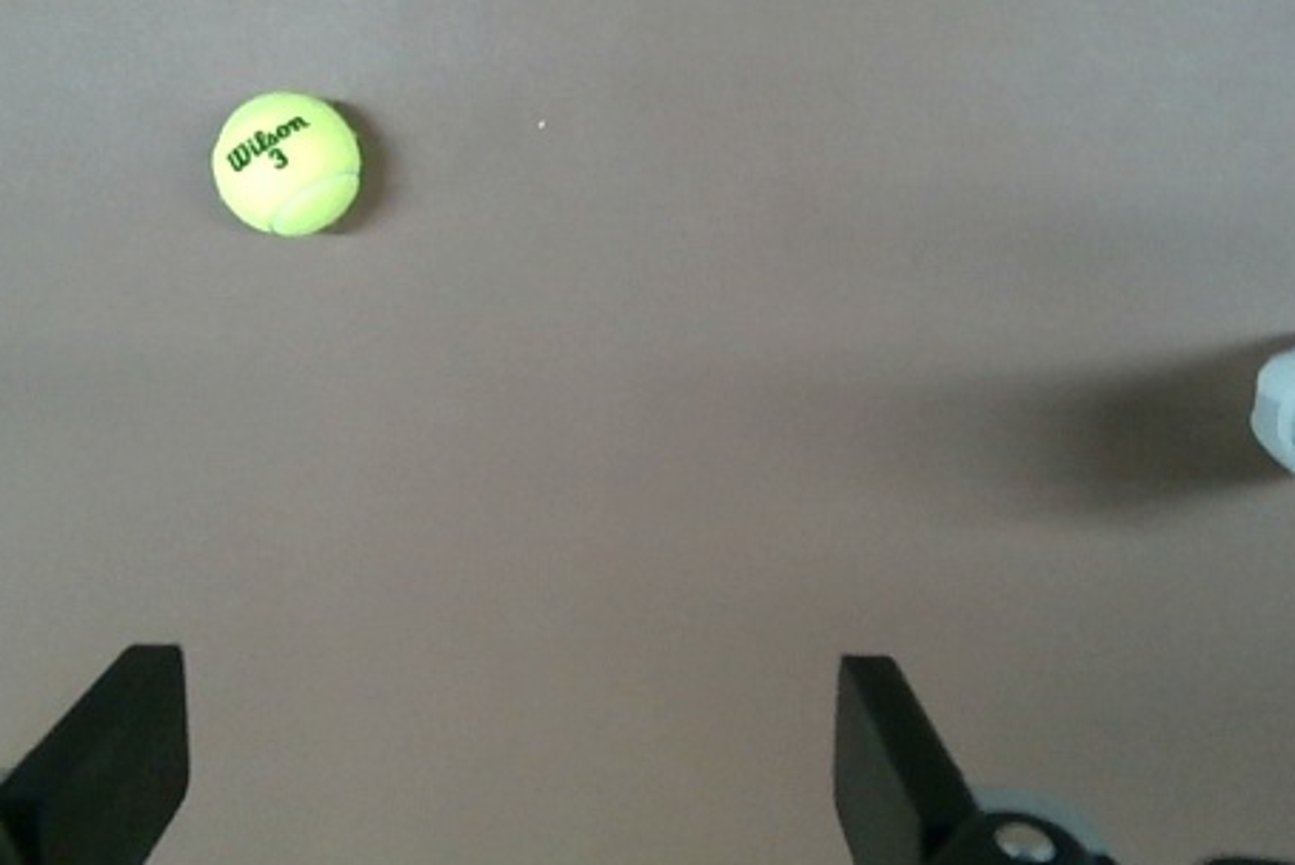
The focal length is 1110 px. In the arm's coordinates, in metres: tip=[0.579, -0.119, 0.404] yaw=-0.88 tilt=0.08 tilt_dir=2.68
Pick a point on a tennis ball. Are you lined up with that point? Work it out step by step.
Tennis ball: pixel (283, 155)
Where the gripper would land: (617, 323)
Gap right in the image ≈ -0.149 m
Gap up in the image ≈ 0.088 m
Image right, in the arm's axes = (cos(yaw), sin(yaw)) = (cos(-0.88), sin(-0.88)) = (0.637, -0.771)
Image up, in the arm's axes = (-sin(yaw), cos(yaw)) = (0.771, 0.637)
Move = gap right * image right + gap up * image up = -0.149 * (0.637, -0.771) + 0.088 * (0.771, 0.637) = (-0.027, 0.171) m
New position = tip + move = (0.579, -0.119) + (-0.027, 0.171) = (0.552, 0.052) m
Length of the move = sqrt((-0.027)^2 + 0.171^2) = 0.173 m
Lined up (within 0.02 m)? 0.173 >= 0.02, so no
